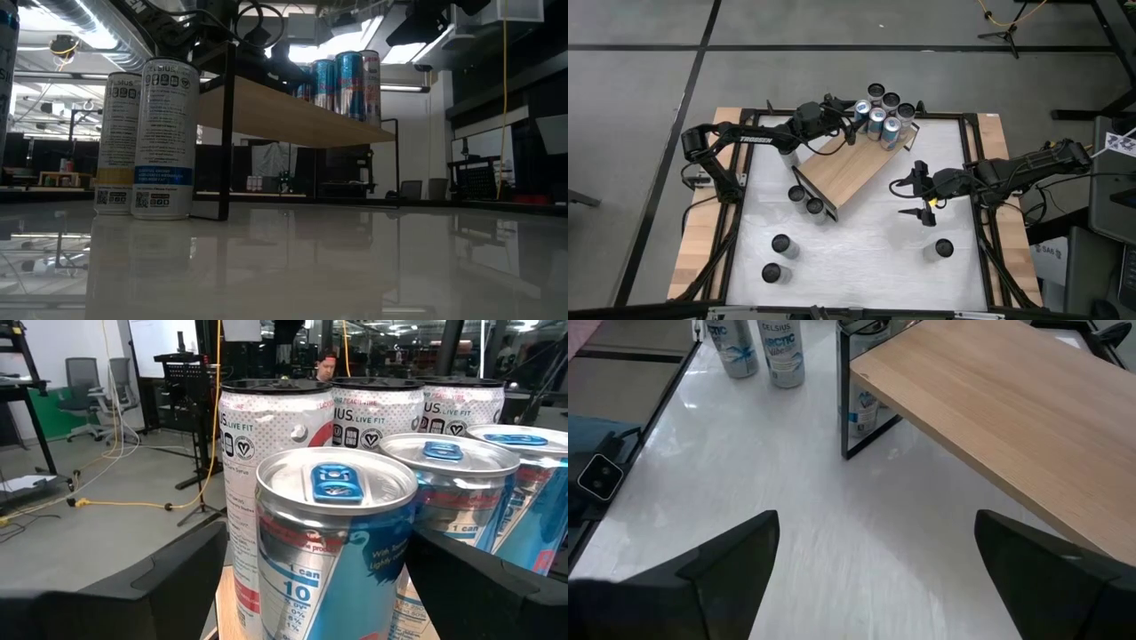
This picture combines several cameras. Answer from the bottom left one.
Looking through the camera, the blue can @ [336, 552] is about 7.9 cm away.
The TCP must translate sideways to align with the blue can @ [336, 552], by 0.4 cm to the right.
